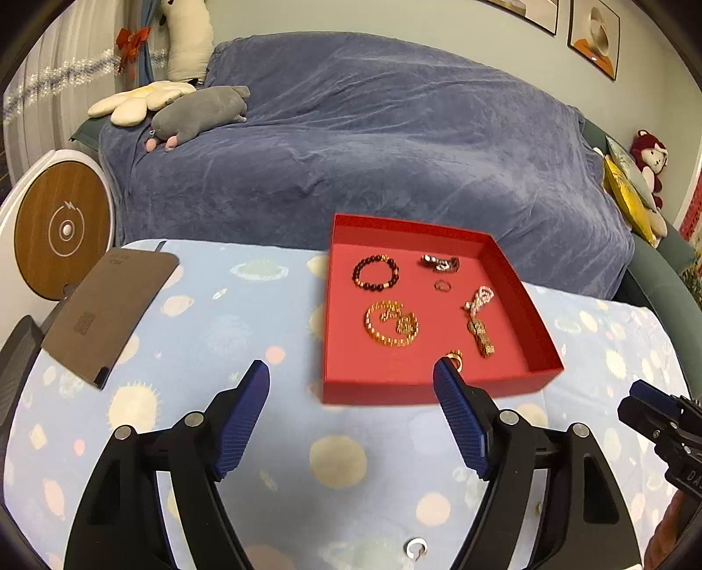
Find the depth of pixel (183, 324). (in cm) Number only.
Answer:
25.8
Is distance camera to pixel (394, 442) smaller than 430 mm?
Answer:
yes
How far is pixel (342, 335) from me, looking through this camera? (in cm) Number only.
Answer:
27.6
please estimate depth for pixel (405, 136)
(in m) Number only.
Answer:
0.882
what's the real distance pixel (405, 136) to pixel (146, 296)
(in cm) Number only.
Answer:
97.0
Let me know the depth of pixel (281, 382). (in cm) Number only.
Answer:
23.2
